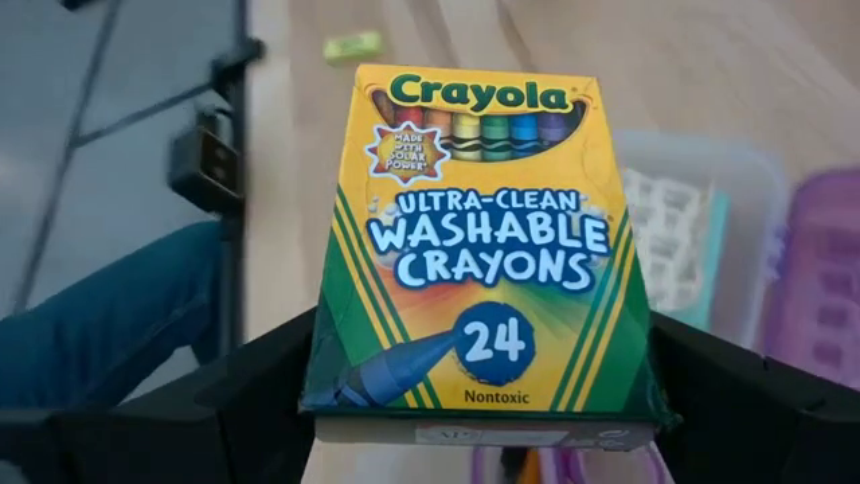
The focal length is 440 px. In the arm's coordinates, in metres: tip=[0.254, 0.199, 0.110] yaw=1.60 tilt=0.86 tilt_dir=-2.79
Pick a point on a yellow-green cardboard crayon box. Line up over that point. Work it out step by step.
Yellow-green cardboard crayon box: at (480, 249)
Going straight down, the gripper lands at: (474, 317)
Offset right in the image: about 0.008 m
Offset up in the image: about 0.008 m
Image right, in the arm's axes = (cos(yaw), sin(yaw)) = (cos(1.60), sin(1.60)) = (-0.029, 1.000)
Image up, in the arm's axes = (-sin(yaw), cos(yaw)) = (-1.000, -0.029)
Move = offset right * image right + offset up * image up = 0.008 * (-0.029, 1.000) + 0.008 * (-1.000, -0.029) = (-0.008, 0.008) m
New position = tip + move = (0.254, 0.199) + (-0.008, 0.008) = (0.246, 0.207) m
Length of the move = sqrt((-0.008)^2 + 0.008^2) = 0.011 m
Already lined up (within 0.02 m)? 0.011 < 0.02, so yes
